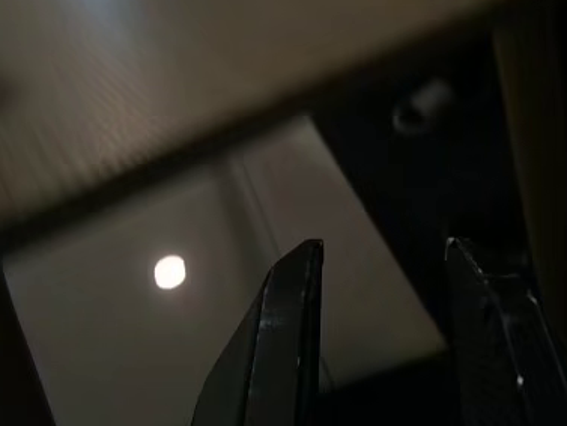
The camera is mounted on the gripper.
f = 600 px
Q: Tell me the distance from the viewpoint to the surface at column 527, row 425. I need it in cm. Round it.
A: 7 centimeters
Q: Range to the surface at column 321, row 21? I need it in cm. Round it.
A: 22 centimeters
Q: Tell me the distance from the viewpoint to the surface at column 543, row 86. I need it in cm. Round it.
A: 50 centimeters
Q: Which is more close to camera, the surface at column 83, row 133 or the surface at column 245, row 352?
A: the surface at column 245, row 352
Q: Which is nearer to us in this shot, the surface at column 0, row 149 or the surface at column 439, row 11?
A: the surface at column 0, row 149
